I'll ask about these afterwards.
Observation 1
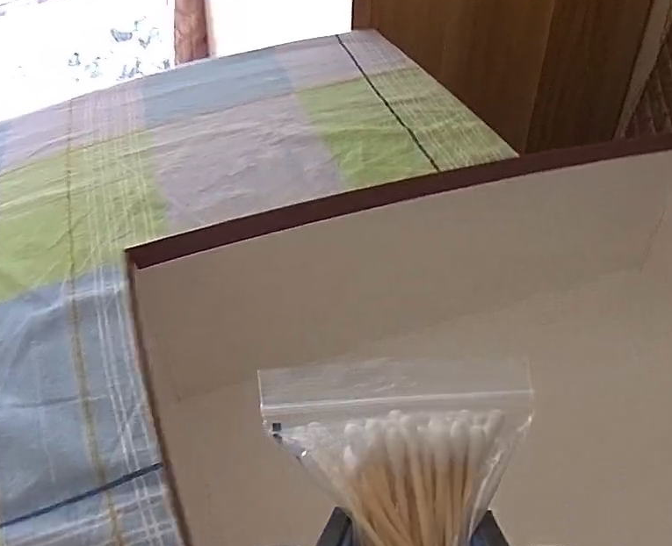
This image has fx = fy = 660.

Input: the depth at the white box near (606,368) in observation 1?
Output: Approximately 38.0 cm
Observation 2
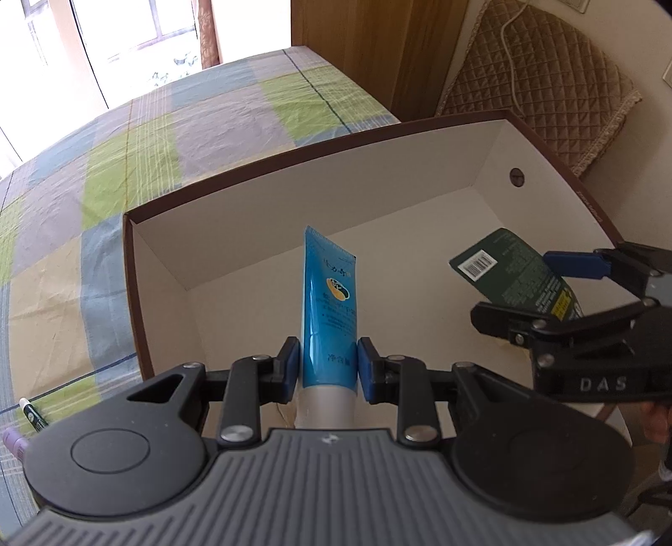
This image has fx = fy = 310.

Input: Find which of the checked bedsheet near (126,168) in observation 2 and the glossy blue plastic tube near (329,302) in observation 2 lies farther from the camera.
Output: The checked bedsheet
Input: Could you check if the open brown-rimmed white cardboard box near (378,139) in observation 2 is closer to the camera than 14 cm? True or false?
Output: False
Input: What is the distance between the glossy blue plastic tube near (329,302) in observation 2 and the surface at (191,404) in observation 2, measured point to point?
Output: Approximately 10.0 cm
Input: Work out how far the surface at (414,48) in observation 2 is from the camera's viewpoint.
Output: Approximately 64.3 cm
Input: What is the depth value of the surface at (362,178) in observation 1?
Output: Approximately 52.6 cm
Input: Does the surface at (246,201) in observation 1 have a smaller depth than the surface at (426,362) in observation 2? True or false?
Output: False
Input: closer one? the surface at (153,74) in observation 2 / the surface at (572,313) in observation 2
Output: The surface at (572,313) in observation 2
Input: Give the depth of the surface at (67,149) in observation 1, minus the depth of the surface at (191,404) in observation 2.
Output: 50.1 cm
